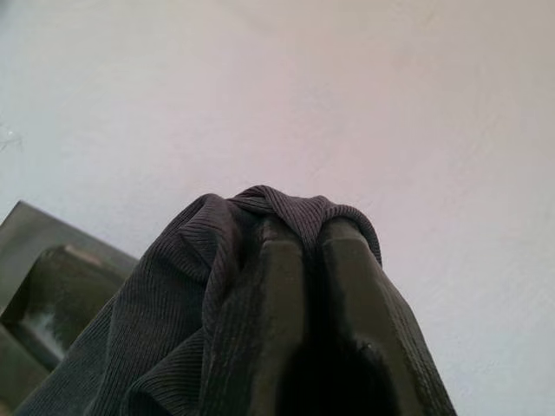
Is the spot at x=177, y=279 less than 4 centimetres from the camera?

No

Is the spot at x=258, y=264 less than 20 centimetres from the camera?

Yes

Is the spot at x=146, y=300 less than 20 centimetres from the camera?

Yes

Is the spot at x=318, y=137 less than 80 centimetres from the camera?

Yes

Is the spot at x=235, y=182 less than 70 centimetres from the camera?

Yes

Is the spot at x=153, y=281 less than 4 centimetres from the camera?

No

